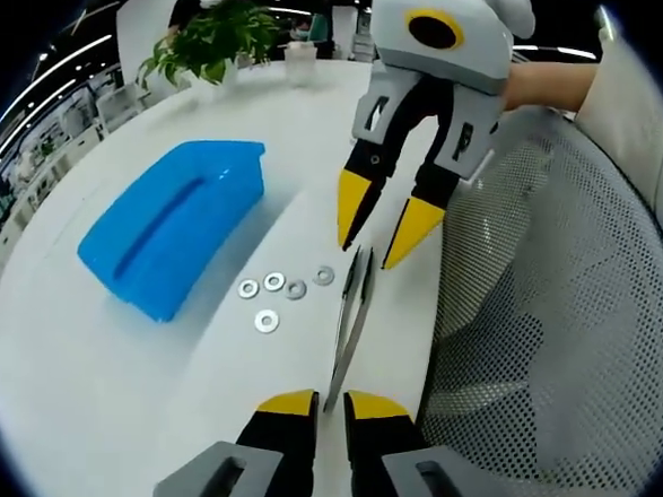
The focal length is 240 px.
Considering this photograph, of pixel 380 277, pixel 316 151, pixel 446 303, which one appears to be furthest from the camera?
pixel 316 151

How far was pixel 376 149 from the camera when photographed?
0.133m

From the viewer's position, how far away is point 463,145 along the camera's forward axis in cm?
11.1

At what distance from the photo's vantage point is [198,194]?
23.2cm

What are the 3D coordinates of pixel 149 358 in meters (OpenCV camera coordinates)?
(-0.134, 0.075, 0.122)

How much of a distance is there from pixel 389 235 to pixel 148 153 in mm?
466

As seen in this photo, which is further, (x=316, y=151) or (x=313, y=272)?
(x=316, y=151)

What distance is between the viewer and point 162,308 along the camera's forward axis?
13.1 centimetres

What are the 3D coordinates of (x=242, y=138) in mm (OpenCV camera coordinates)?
(-138, -175, 327)

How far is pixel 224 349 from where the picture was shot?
0.438 feet

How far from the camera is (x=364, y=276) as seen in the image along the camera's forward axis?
0.172m

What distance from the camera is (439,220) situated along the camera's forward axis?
0.121m

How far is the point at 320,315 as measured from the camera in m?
0.152

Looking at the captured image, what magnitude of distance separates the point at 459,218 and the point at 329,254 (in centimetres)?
14.6

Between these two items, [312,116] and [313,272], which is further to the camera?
[312,116]

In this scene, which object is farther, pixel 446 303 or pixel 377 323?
pixel 446 303

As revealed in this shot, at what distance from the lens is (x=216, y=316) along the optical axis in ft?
0.485

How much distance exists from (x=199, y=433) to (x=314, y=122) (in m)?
0.420

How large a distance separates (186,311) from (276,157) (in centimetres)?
21.0

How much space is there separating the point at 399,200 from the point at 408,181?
0.042m

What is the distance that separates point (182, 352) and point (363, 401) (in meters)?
0.125

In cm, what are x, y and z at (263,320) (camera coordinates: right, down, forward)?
(-4.5, 4.7, 14.8)

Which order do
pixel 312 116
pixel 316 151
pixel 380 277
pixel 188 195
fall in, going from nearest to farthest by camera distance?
pixel 380 277 → pixel 188 195 → pixel 316 151 → pixel 312 116
